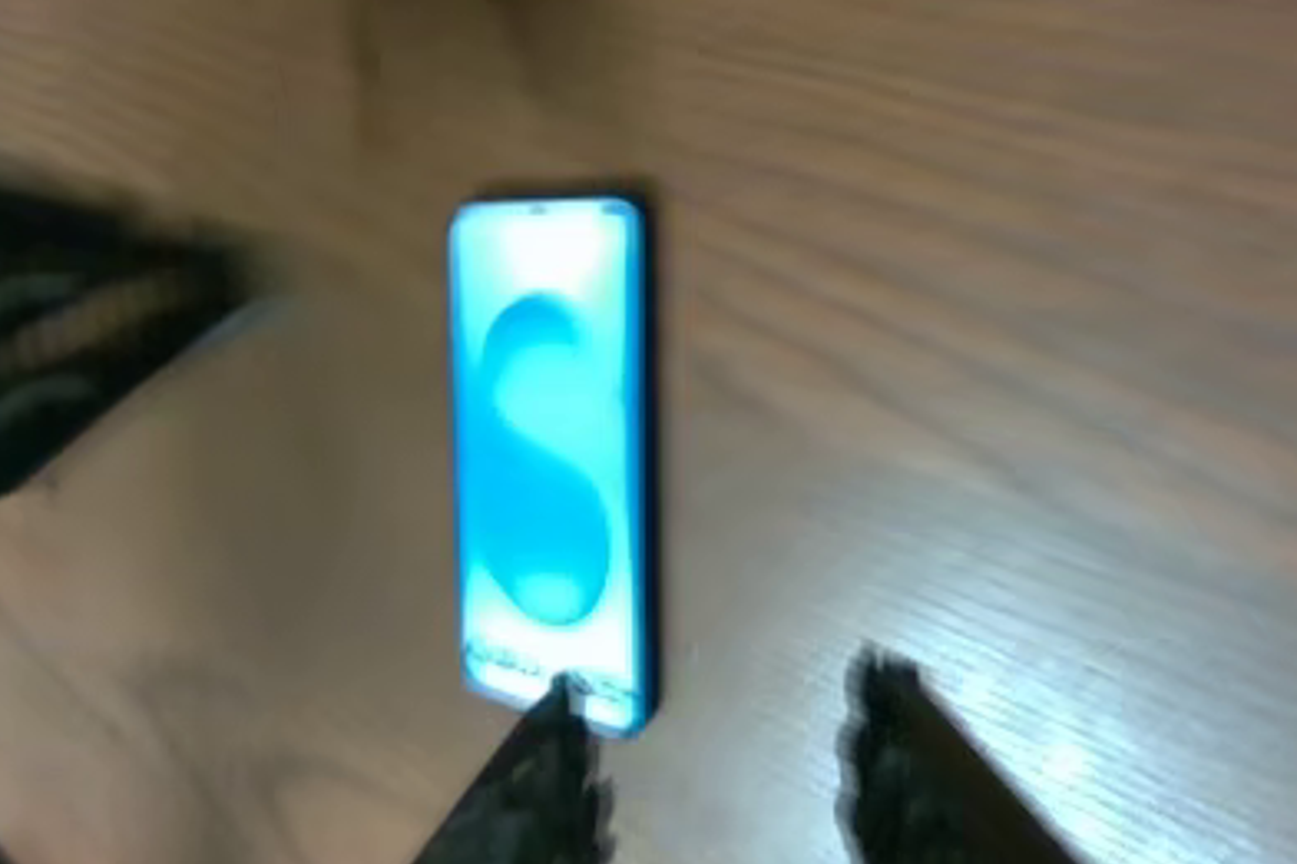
1. Measure the phone for me, longest side.
Measured along its longest side, the phone is about 14.3 centimetres.
